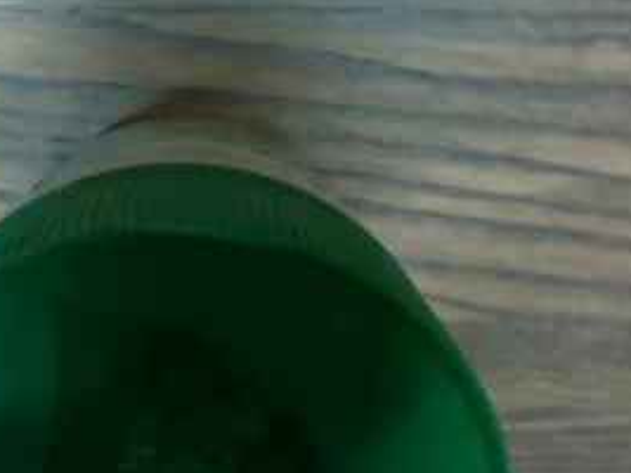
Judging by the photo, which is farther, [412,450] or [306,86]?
[306,86]

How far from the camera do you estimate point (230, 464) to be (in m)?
0.068

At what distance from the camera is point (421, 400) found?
0.069m

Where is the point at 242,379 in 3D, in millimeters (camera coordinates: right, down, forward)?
(-7, 13, 67)

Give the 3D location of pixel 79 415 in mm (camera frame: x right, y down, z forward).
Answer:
(-21, 16, 66)

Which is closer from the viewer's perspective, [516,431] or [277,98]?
[277,98]

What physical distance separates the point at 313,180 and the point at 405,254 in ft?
0.079

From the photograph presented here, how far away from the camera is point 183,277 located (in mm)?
64

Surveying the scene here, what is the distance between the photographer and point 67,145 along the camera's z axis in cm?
14.1

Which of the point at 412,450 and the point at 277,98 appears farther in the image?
the point at 277,98

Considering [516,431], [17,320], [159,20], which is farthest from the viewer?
[516,431]

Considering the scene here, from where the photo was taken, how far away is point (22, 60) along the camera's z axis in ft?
0.448

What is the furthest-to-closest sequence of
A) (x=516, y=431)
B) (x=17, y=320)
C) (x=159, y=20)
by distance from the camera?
1. (x=516, y=431)
2. (x=159, y=20)
3. (x=17, y=320)

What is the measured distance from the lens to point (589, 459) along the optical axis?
17.3 centimetres

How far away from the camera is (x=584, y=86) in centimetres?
15.2

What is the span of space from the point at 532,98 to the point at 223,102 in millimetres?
58

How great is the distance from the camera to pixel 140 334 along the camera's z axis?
65 mm

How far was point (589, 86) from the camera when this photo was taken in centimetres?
15.3

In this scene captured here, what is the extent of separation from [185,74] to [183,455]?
9.0 cm

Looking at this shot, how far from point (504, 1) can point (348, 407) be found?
10.1 centimetres

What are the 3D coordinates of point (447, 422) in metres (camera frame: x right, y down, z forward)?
(0.011, 0.016, 0.070)

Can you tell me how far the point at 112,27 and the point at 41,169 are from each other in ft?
0.098

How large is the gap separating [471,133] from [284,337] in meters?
0.095
